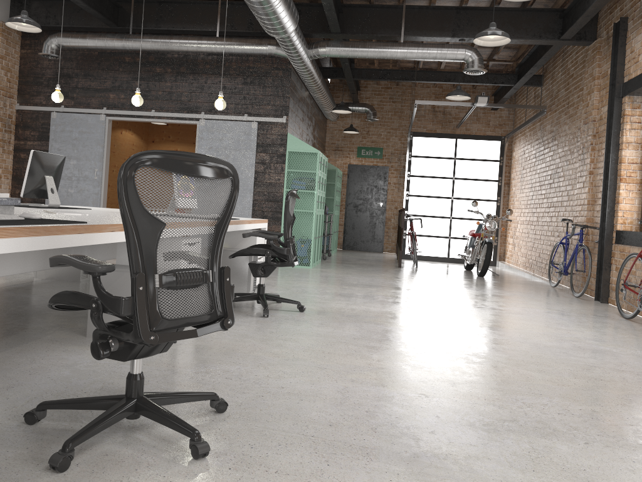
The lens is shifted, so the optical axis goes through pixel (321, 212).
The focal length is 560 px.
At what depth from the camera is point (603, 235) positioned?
705cm

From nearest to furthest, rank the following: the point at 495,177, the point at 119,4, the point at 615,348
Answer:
the point at 615,348, the point at 119,4, the point at 495,177

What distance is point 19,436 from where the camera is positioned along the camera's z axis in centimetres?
205

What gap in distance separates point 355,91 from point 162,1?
15.8 ft

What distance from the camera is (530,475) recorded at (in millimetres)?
2015

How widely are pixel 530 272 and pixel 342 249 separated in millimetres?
4585

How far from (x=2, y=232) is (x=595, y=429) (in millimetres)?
2606

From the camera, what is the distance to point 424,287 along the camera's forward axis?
7.30 m

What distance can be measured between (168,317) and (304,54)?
659cm

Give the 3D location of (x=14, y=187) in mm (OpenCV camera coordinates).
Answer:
(-5105, -425, 9255)

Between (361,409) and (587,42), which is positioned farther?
(587,42)

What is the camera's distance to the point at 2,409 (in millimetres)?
2291

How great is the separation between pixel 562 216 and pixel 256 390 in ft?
24.7

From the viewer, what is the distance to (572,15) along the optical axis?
24.9ft

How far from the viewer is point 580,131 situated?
8358 mm

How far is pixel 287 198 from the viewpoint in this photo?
4662 millimetres

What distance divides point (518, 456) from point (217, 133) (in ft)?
24.3

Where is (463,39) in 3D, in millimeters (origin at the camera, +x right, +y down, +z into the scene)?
(2090, -2532, 8136)

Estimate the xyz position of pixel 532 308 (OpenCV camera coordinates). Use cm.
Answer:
(231, 104, 607)

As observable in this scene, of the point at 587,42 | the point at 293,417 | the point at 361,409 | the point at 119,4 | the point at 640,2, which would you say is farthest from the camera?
the point at 119,4

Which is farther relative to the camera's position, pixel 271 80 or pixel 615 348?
pixel 271 80

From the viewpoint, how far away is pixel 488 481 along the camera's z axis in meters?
1.95
